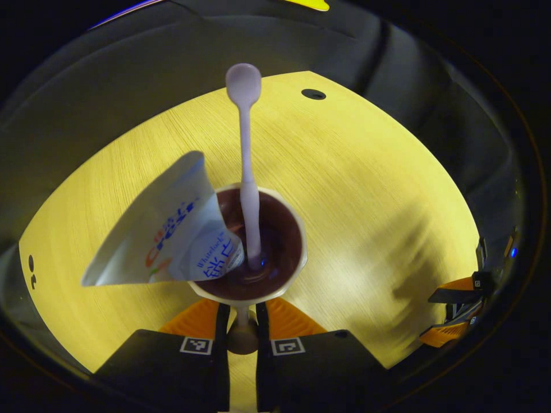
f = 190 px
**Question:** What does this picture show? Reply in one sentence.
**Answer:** A robot gripper is at a cup with a white tube and a pale stick-like utensil standing in it, above a yellowish wood-grain table.

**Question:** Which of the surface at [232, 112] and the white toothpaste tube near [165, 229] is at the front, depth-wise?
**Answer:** The white toothpaste tube near [165, 229].

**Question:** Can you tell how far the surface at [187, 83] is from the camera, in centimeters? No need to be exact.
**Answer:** Around 24 centimetres.

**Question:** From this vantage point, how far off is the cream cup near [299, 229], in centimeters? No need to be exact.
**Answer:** Around 11 centimetres.

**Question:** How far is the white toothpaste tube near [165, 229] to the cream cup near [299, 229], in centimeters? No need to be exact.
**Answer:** Around 7 centimetres.

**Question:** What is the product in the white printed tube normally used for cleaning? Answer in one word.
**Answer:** Teeth

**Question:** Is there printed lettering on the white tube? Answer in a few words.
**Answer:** Yes, there is.

